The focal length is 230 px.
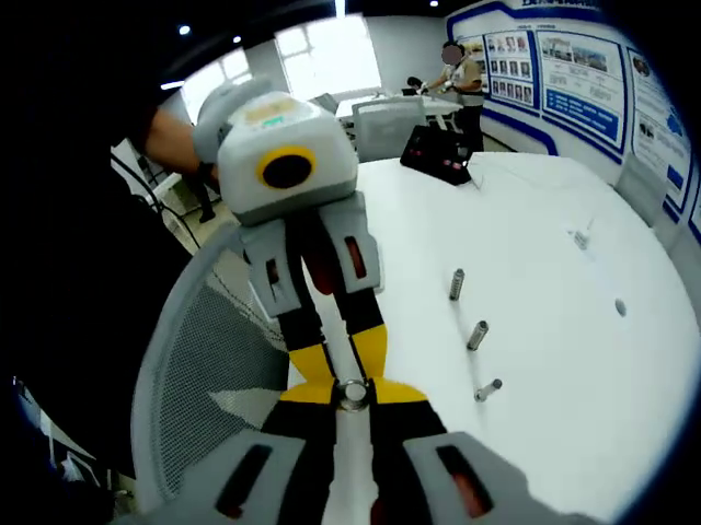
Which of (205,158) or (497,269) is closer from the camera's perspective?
(205,158)

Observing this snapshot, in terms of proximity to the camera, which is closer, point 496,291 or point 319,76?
point 496,291

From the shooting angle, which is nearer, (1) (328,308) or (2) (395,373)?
(2) (395,373)

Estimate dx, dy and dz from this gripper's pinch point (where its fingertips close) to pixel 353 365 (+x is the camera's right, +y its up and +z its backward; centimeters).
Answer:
(-0.5, -5.9, -15.0)

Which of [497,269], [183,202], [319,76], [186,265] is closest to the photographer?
[186,265]

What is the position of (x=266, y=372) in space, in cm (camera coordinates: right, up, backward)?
(-13.4, -15.6, -31.0)

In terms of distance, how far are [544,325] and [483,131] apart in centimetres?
394.2

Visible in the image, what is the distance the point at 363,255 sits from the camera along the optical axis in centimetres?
13.3

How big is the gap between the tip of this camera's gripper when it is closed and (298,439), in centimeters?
7.5

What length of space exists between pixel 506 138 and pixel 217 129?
11.898ft

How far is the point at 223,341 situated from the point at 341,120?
1.96 m

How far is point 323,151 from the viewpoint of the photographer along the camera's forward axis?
9.0cm

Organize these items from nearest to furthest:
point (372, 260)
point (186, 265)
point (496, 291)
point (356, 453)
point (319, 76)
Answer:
point (372, 260)
point (356, 453)
point (186, 265)
point (496, 291)
point (319, 76)

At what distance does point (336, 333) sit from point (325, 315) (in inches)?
1.42

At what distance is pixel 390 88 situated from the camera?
3.21m

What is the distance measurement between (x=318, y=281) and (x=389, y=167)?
608 millimetres

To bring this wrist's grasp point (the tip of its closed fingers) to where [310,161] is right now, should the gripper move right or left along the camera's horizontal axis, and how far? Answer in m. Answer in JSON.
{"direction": "left", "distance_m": 0.023}

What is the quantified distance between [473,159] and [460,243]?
1.492 feet

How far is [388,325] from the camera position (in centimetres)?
30.7

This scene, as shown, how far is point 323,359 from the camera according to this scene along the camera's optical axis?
0.399 ft

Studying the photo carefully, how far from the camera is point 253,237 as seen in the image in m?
0.13

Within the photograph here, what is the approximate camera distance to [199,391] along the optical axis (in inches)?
8.25

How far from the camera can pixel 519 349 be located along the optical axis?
9.22 inches

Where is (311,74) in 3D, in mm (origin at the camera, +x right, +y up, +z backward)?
(-766, 3526, -2972)

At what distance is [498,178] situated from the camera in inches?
20.56

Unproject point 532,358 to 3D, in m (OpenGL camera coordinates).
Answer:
(0.235, -0.115, -0.220)

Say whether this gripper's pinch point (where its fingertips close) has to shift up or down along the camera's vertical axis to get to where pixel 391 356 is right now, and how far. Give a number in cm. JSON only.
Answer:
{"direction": "down", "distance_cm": 4.6}
